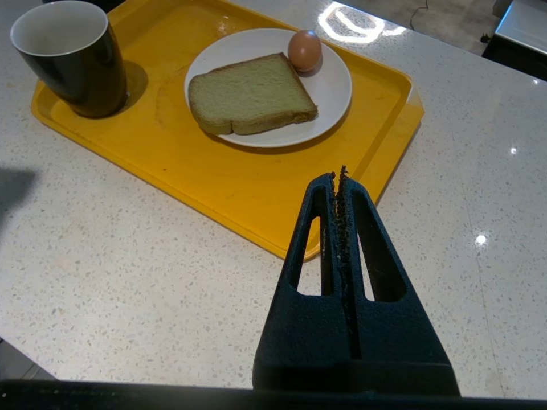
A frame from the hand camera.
| straight-line distance the pale green bread to the pinkish egg | 9.0 cm |
| viewer distance to the black mug | 35.2 cm |
| the pale green bread - width | 13.5 cm |
